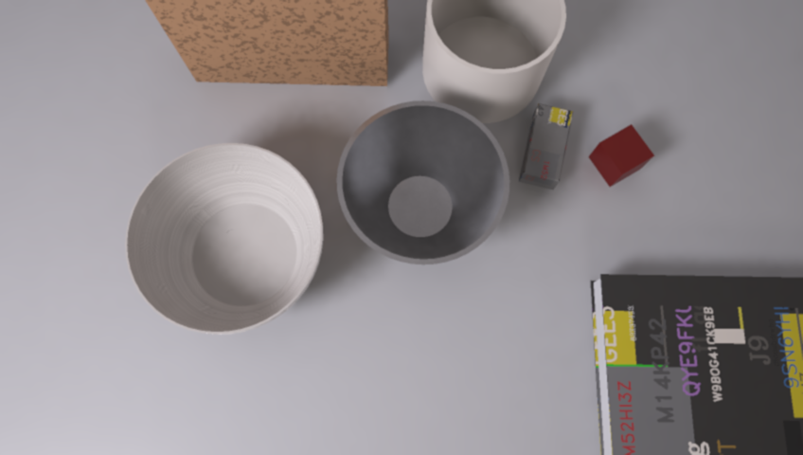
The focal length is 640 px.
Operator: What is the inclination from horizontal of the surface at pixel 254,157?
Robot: 77 deg
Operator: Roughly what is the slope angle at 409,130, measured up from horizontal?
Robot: 65 deg
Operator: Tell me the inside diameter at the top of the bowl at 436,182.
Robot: 0.102 m
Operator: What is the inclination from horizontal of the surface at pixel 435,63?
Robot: 90 deg
